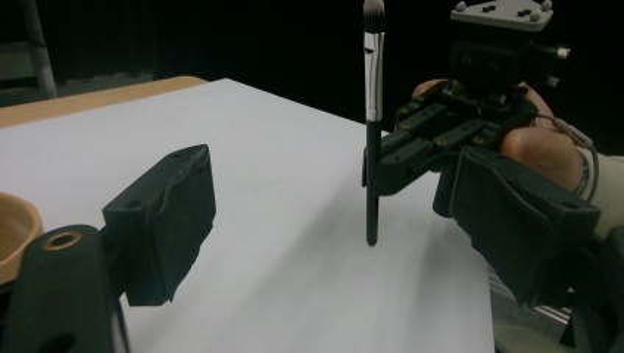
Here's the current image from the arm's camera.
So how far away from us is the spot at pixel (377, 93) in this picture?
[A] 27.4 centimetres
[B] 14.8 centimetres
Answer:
B
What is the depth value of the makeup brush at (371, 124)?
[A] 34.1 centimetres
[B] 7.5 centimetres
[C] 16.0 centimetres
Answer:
C
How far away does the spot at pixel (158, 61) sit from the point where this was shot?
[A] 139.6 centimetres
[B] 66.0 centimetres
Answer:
A
